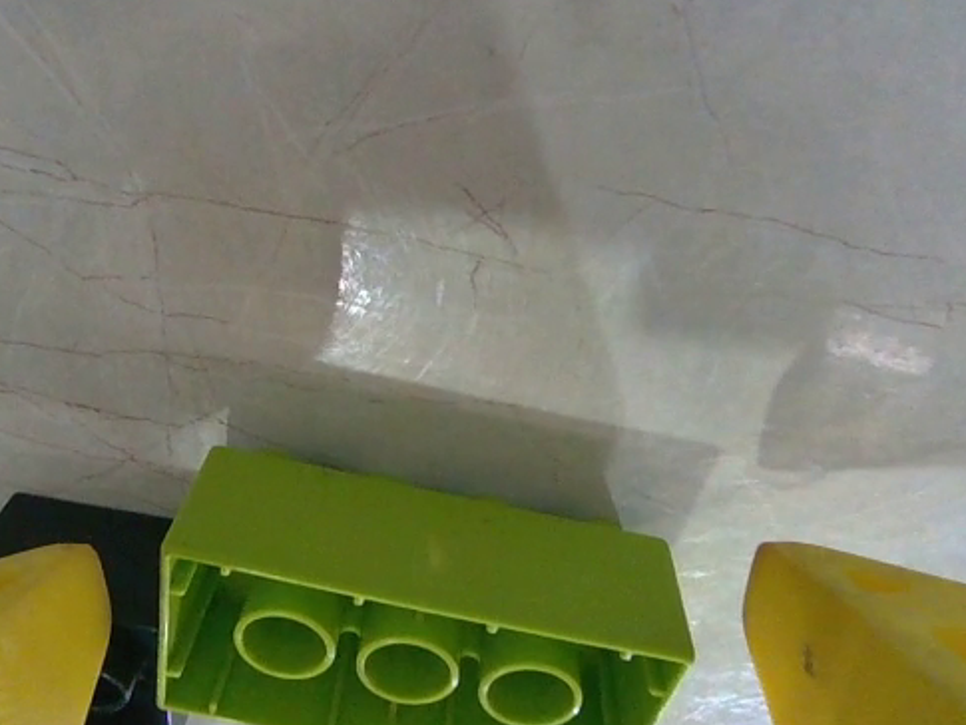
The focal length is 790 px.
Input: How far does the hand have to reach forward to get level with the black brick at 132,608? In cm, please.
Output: 0.8 centimetres
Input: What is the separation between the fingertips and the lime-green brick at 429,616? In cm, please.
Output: 0.6 centimetres
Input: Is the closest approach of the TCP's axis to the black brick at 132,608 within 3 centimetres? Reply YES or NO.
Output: NO
